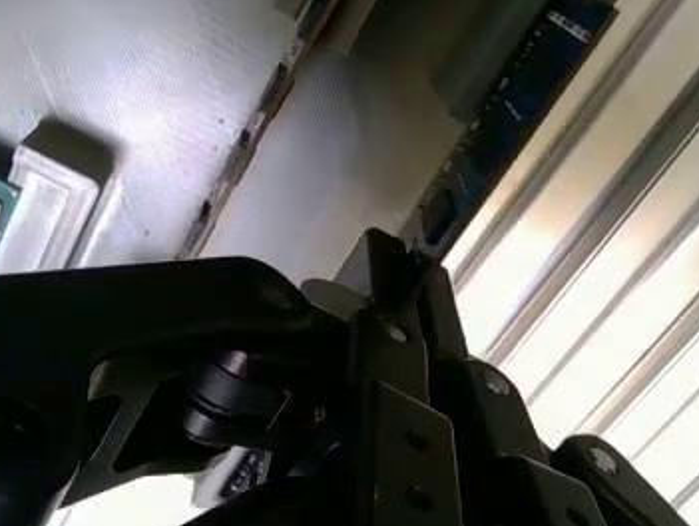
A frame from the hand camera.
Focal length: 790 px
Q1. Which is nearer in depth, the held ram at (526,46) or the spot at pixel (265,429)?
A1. the spot at pixel (265,429)

